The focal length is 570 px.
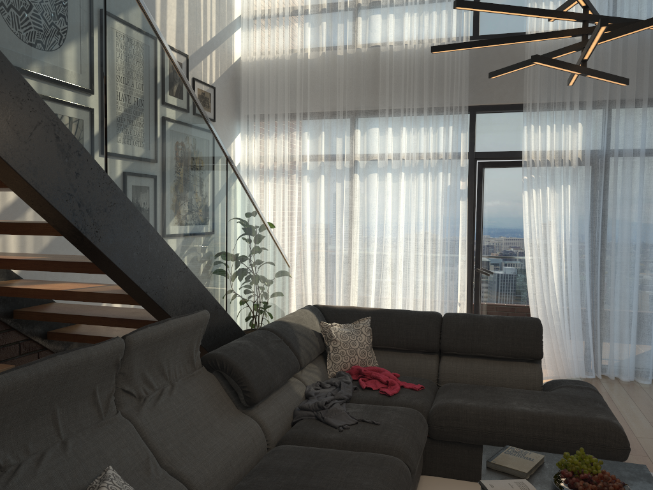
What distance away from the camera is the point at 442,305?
540 centimetres

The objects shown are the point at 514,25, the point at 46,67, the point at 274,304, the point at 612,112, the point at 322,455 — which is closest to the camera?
the point at 46,67

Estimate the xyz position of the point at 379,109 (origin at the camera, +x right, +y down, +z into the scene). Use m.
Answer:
(0.52, -1.34, 5.61)

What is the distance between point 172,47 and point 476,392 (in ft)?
11.8

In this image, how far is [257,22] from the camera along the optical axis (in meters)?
5.77

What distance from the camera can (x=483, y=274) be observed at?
562cm

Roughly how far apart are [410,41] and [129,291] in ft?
13.0

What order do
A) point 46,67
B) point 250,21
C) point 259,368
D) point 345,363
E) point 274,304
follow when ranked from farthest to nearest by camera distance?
point 250,21, point 274,304, point 345,363, point 259,368, point 46,67

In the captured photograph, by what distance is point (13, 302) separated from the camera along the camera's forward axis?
3.23 meters

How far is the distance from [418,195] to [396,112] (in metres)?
0.82

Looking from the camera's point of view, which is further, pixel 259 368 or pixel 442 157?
pixel 442 157

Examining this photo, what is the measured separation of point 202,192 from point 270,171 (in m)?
2.87

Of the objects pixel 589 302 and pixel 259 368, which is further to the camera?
pixel 589 302

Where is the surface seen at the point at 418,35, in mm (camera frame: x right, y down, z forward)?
(868, -1973, 5326)

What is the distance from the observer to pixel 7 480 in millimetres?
1582

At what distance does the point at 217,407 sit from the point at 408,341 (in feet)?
5.40

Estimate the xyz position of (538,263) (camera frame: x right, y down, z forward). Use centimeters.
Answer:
(186, 16, 497)

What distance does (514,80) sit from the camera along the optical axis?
526cm

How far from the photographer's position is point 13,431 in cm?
165

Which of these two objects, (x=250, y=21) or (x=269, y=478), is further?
(x=250, y=21)

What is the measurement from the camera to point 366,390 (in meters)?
3.34

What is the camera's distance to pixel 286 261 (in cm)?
419

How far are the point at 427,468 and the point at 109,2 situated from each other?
2.74 meters
